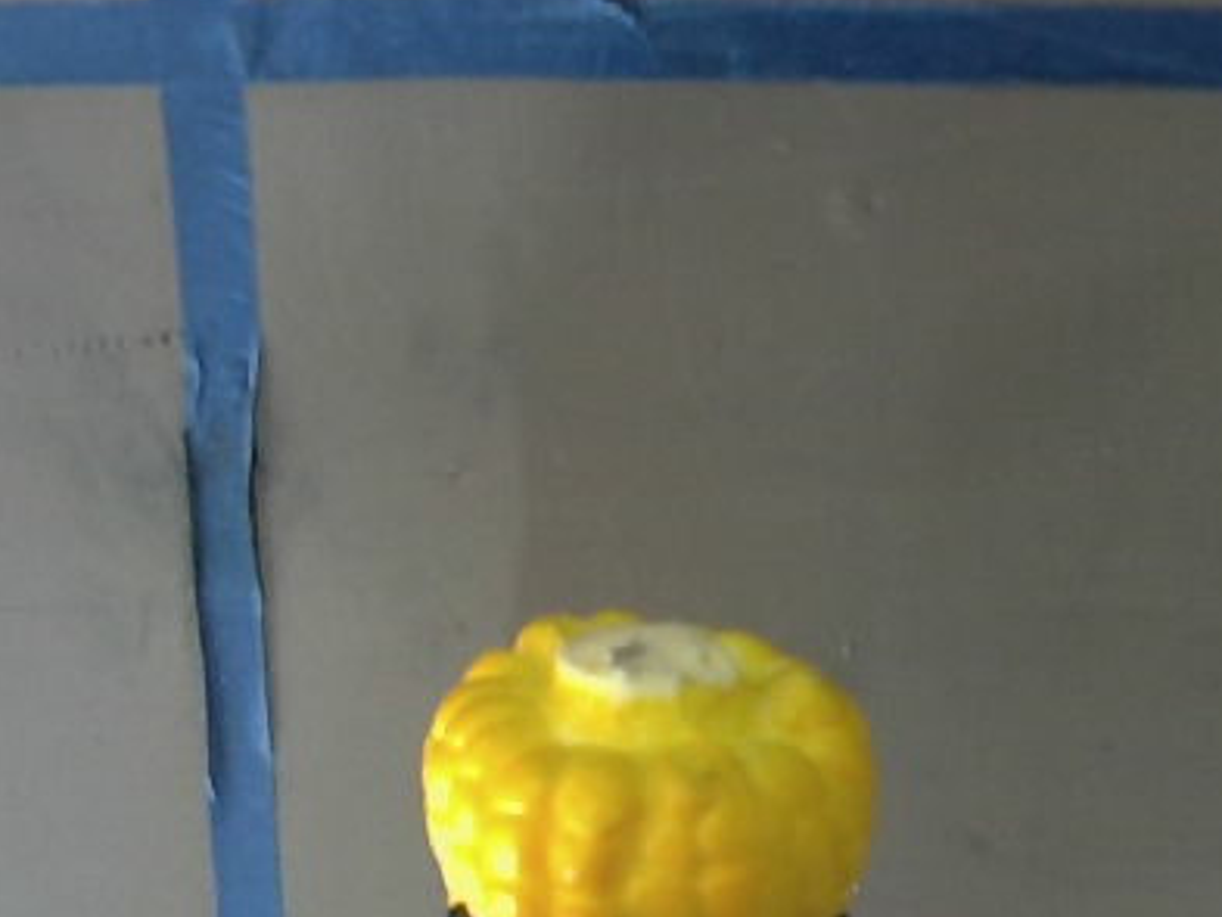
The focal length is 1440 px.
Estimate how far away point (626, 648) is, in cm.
15.0
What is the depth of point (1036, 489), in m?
0.202
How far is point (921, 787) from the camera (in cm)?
22.2
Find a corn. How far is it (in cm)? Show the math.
Location: (651, 791)
Edge pixels: (471, 915), (834, 915)
Size in the image = 834 − 471 = 363 px
Actual size ≈ 3.7 cm
Depth = focal length × actual size ÷ size in the image = 1440 × 3.7 ÷ 363 = 14.7 cm
